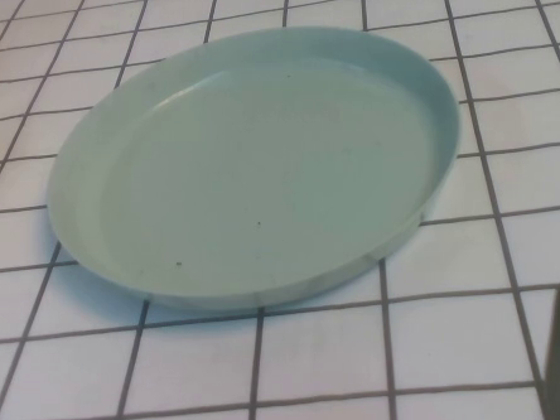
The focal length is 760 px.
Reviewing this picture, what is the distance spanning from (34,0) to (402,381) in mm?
462

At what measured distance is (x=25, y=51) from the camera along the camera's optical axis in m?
0.55

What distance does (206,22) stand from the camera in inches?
20.78

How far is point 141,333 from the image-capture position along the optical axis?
324 mm

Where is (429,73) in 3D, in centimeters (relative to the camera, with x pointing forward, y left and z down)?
(39.0, -7.7, -7.0)

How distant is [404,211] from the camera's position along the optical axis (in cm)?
34.0

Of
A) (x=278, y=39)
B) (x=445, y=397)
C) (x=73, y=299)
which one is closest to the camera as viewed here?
(x=445, y=397)

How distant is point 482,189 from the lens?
0.35m

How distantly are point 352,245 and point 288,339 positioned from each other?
53 mm

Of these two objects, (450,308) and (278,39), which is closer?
(450,308)

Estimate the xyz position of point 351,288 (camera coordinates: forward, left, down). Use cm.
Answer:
(31.9, -3.0, 3.3)

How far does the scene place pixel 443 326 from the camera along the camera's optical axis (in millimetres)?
296

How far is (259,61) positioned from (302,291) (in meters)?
0.18

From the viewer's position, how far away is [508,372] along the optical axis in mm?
275

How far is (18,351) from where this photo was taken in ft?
1.09

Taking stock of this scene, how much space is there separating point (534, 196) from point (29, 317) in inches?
9.05

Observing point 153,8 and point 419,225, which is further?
point 153,8

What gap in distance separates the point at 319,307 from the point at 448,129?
0.11m

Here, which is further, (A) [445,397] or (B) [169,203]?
(B) [169,203]

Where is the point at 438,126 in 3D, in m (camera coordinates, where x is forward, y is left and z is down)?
(0.371, -0.078, -0.041)

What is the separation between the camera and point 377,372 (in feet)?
0.94

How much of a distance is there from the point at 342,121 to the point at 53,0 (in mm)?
312

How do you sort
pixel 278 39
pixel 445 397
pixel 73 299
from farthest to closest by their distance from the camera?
pixel 278 39, pixel 73 299, pixel 445 397
